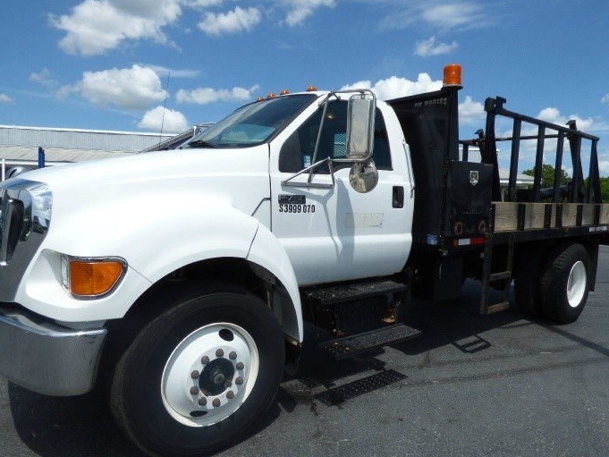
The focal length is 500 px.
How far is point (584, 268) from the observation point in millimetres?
6187

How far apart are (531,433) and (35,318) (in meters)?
3.08

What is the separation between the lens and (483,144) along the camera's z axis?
5331 mm

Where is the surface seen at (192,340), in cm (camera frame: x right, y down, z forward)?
(-61, 62, 276)

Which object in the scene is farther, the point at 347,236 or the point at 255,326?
the point at 347,236

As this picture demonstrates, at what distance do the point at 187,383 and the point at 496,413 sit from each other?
2236mm

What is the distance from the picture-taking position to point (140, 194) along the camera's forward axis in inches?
110

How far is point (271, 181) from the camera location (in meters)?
3.26

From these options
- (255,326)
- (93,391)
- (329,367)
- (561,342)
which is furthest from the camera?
(561,342)

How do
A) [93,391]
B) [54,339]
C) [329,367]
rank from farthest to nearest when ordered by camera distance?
[329,367] → [93,391] → [54,339]

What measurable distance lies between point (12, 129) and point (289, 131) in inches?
1247

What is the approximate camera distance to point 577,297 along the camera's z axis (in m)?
6.22

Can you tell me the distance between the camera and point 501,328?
5.82 meters

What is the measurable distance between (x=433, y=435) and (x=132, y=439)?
185 centimetres

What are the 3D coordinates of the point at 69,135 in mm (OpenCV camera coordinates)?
(-13371, -5290, 28910)

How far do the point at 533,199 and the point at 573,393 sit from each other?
256 cm

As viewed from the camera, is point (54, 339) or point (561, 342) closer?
point (54, 339)

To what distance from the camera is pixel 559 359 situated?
4.77 meters

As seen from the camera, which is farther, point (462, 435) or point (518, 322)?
point (518, 322)

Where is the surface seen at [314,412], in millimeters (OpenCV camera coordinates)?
(70, 1293, 3475)

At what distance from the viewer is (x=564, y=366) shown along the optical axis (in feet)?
15.0

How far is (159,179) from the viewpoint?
9.37 ft

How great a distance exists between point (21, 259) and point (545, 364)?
4.37 m
